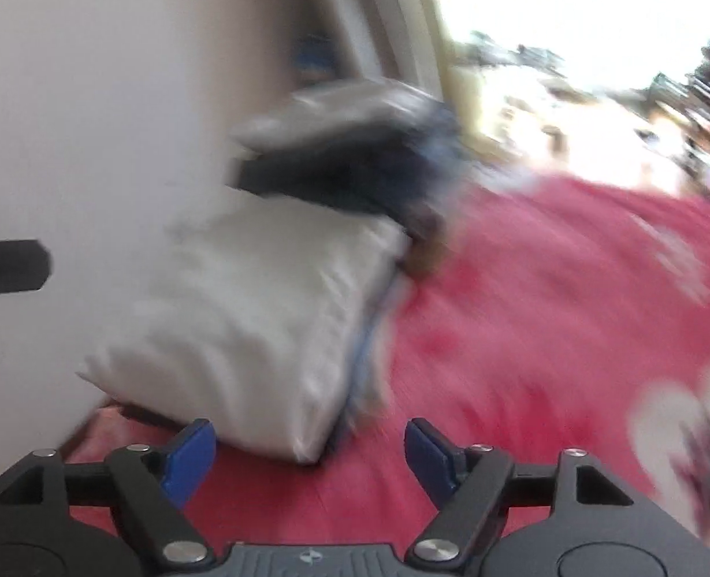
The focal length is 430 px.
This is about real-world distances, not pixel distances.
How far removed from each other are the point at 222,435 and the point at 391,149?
0.319 metres

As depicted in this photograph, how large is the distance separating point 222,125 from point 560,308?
1.176 metres

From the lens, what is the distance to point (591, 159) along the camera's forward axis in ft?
6.384

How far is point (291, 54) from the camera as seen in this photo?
1.430 meters

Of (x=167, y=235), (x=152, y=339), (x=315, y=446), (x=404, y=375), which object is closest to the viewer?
(x=315, y=446)

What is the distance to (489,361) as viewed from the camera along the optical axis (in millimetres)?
392

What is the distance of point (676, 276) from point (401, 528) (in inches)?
16.87

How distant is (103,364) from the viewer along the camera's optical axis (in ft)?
1.109

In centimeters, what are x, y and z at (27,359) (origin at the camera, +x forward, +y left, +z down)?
(86.3, 82.3, 16.5)

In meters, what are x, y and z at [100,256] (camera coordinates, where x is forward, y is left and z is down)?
(1.012, 0.669, -0.098)

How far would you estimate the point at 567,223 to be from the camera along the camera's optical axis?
1.793 feet

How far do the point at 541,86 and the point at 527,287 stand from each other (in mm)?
2788

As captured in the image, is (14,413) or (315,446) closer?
(315,446)

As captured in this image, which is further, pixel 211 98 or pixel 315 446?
pixel 211 98

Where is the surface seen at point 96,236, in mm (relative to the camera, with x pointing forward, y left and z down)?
(996, 671, -150)

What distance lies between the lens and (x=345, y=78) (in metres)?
1.397

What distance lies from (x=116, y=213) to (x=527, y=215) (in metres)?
0.992

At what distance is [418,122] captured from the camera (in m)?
0.454

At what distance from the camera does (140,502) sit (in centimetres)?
6.2

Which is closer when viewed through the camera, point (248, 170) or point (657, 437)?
point (657, 437)

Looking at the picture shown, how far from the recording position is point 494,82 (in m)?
2.094

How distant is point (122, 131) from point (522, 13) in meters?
2.594

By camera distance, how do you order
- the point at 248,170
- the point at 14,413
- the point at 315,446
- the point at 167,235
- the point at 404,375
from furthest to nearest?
1. the point at 167,235
2. the point at 14,413
3. the point at 248,170
4. the point at 404,375
5. the point at 315,446
